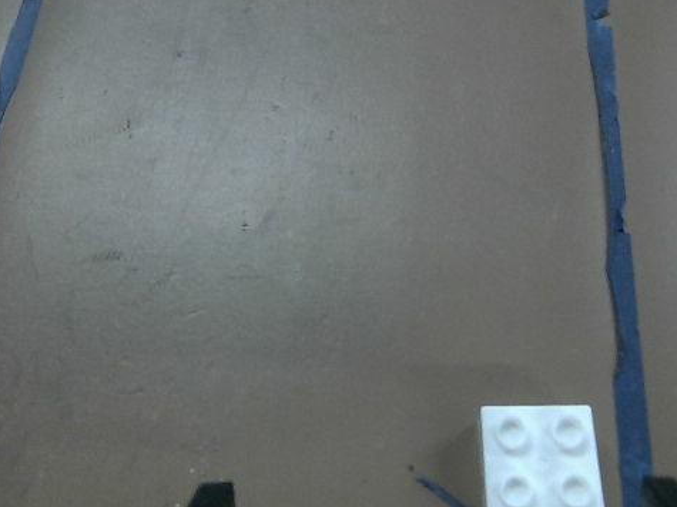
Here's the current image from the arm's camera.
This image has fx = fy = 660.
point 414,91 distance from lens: 0.257 meters
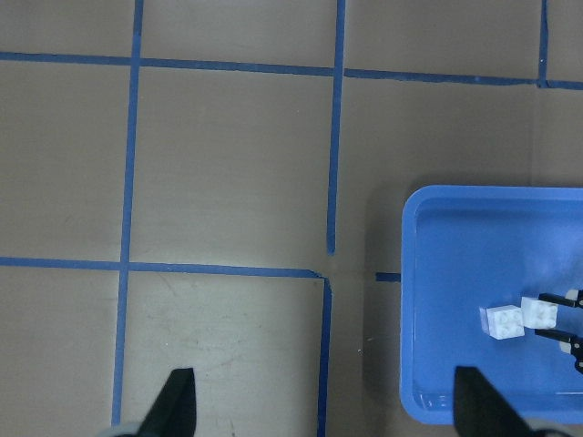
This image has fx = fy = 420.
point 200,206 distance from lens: 0.501 meters
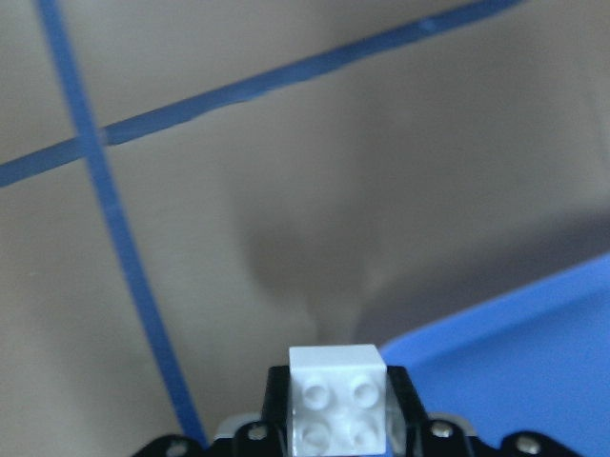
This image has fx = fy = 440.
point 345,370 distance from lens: 0.149 meters
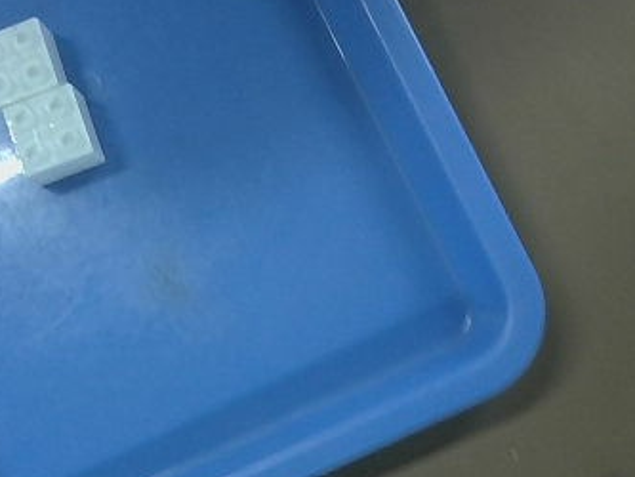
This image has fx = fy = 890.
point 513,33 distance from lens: 0.396 meters
